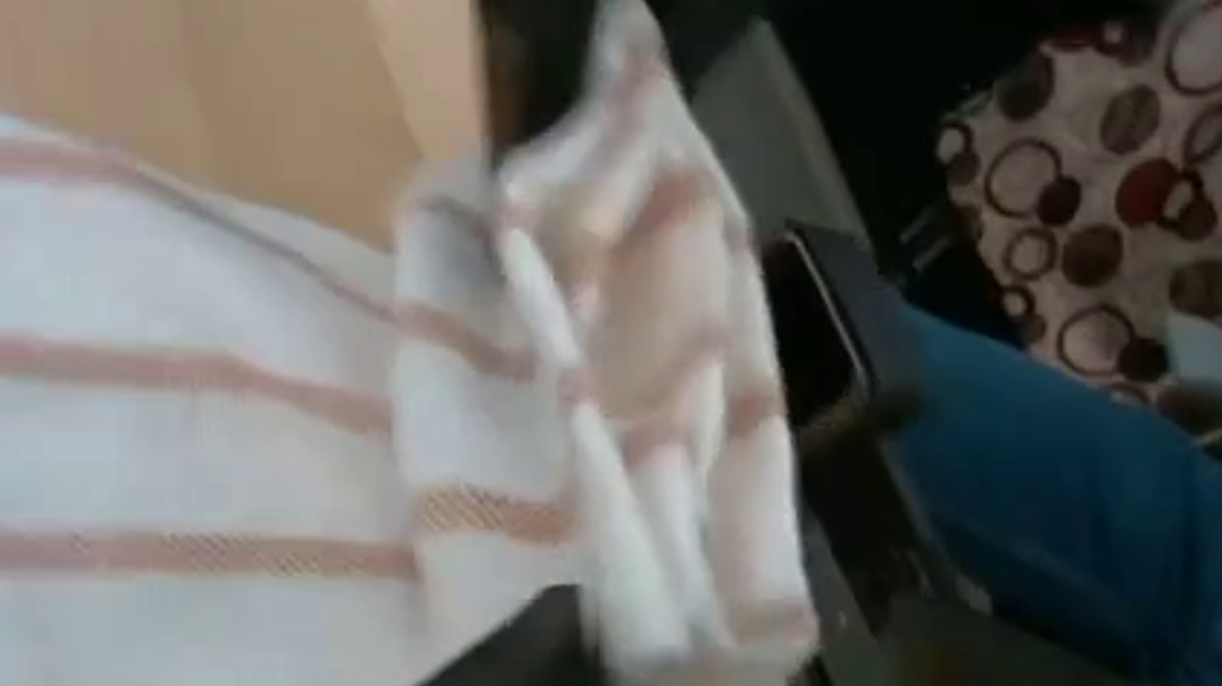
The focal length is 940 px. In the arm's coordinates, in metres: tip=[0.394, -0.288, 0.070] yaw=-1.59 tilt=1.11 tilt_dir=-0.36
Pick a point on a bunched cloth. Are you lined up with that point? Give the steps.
Bunched cloth: at (618, 444)
Spot straight below the gripper: (721, 654)
Error right in the image ≈ -0.015 m
Error up in the image ≈ 0.027 m
Image right, in the arm's axes = (cos(yaw), sin(yaw)) = (cos(-1.59), sin(-1.59)) = (-0.019, -1.000)
Image up, in the arm's axes = (-sin(yaw), cos(yaw)) = (1.000, -0.019)
Move = error right · image right + error up · image up = -0.015 · (-0.019, -1.000) + 0.027 · (1.000, -0.019) = (0.027, 0.014) m
New position = tip + move = (0.394, -0.288) + (0.027, 0.014) = (0.421, -0.274) m
Length of the move = √(0.027² + 0.014²) = 0.030 m
Lined up (within 0.02 m)? 0.030 ≥ 0.02, so no
